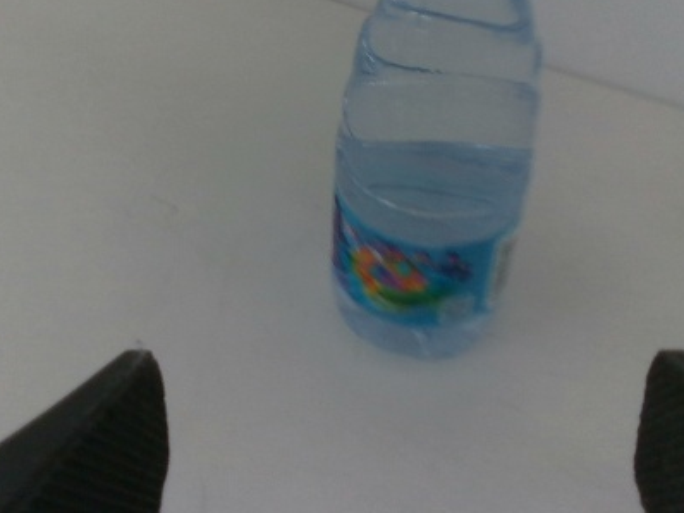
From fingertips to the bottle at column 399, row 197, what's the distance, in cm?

13.3 cm

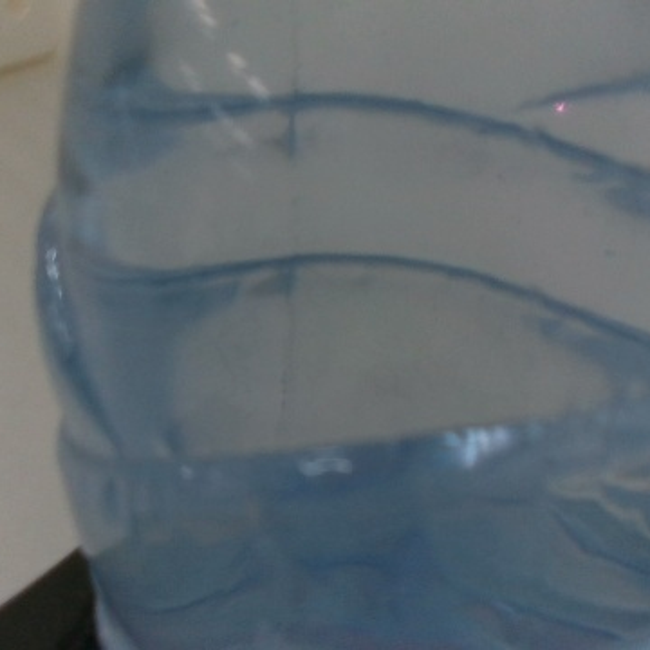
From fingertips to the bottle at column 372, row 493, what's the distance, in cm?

8.3 cm

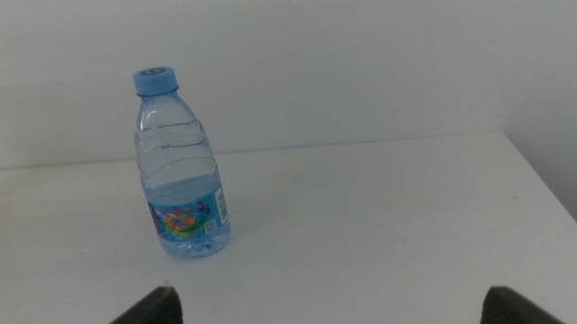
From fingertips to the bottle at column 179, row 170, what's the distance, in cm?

31.6 cm

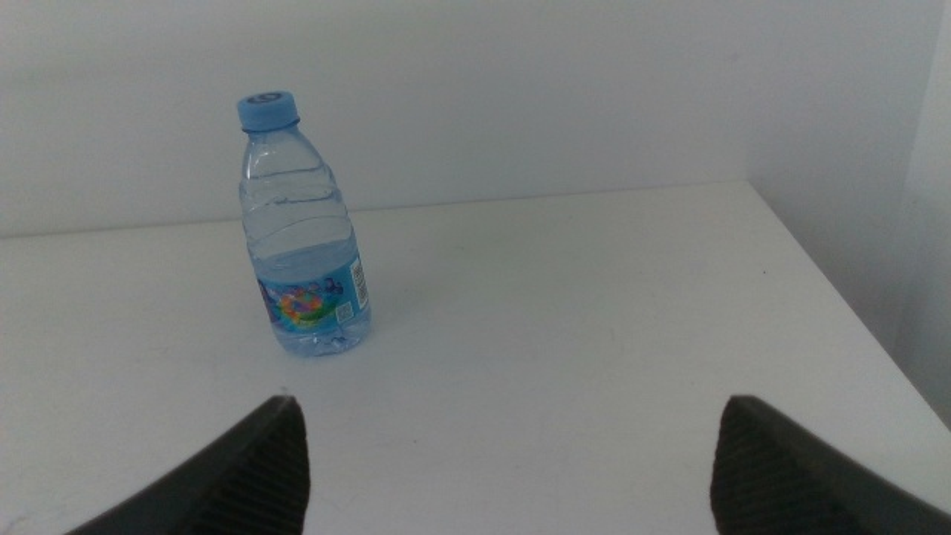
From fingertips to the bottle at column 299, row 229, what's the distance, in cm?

31.5 cm

